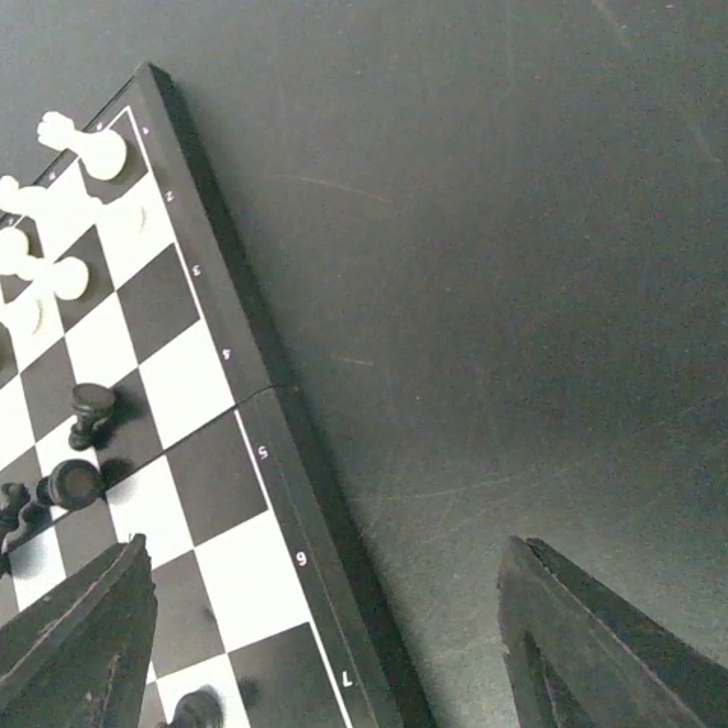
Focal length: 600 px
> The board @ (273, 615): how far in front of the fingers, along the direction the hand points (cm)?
4.6 cm.
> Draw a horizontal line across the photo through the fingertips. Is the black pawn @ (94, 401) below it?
No.
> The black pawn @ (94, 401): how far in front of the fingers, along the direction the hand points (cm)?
10.1 cm.
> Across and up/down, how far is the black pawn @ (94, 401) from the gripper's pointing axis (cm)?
Left by 7.7 cm, down by 2.6 cm.
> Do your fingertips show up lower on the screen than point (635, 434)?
Yes.
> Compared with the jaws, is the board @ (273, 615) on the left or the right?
Left.
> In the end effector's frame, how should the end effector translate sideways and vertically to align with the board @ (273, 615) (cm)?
Left by 1.4 cm, down by 6.3 cm.
